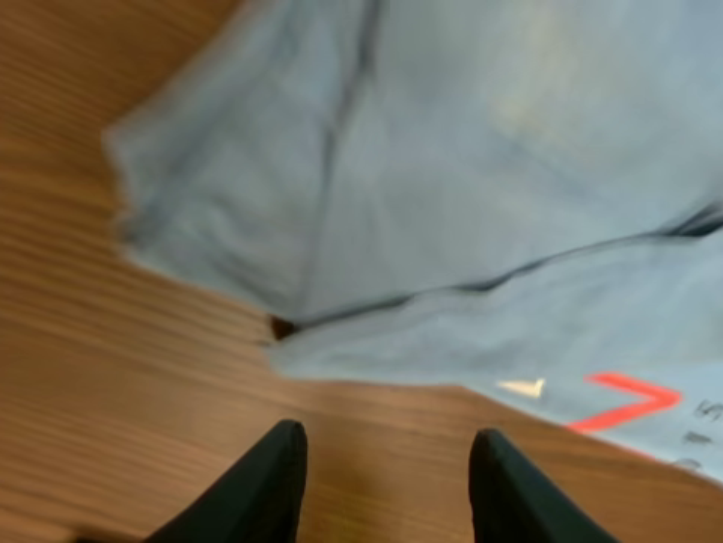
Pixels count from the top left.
Which object, the spot at (107,335) or the spot at (565,91), has more distance to the camera? -> spot at (107,335)
Find the depth of the spot at (193,442). Use cm. Just the number. -> 24.7
In this picture, how far from the camera is the spot at (166,484) (cm)? Just the number. -> 25.9
What is the distance between the camera and the spot at (24,487) (cm)? Just the number. -> 26.2
Tell me how far into the scene the spot at (327,448) sits, measured from the camera. Use cm. Just the number. -> 24.7
Please tell me the depth of the spot at (158,510) as seen from the camera. Use cm. Just the number. -> 26.6
